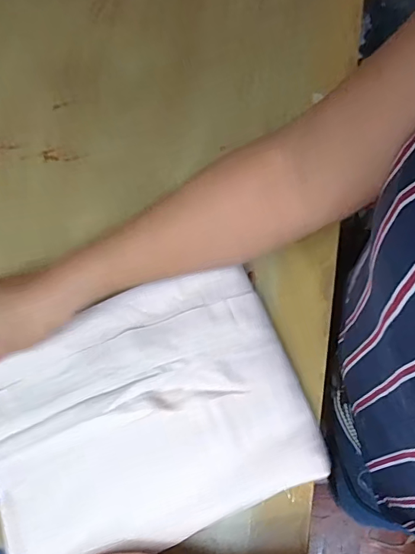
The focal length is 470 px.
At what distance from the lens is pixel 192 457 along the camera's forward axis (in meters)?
0.35

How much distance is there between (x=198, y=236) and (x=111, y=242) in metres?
0.07

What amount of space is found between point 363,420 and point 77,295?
0.811 feet

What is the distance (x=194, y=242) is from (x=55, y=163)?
8.41 inches

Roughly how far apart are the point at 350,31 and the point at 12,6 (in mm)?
354

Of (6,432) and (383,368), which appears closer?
(383,368)

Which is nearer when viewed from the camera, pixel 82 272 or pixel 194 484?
pixel 194 484

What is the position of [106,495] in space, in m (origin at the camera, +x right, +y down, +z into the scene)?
(-0.077, 0.168, 0.349)

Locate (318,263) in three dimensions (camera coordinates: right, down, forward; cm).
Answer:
(10.3, -0.9, 42.7)

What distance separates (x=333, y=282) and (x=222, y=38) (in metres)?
0.29

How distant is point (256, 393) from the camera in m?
0.36

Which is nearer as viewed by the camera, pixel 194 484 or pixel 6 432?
pixel 194 484

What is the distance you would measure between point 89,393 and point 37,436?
2.02 inches

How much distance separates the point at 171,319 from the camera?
399 mm

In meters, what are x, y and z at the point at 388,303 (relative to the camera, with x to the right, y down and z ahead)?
(0.106, 0.016, 0.262)

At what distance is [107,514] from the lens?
0.34 meters

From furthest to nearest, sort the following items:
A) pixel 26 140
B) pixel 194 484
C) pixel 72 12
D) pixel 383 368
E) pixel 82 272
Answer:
pixel 72 12, pixel 26 140, pixel 82 272, pixel 194 484, pixel 383 368

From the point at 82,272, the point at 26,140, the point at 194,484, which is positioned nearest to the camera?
the point at 194,484

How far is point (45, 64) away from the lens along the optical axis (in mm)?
562

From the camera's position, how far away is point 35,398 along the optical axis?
0.39 m

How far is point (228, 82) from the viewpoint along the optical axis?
52.9 cm

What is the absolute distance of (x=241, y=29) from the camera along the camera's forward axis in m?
0.55

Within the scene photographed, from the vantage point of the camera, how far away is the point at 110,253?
0.38m
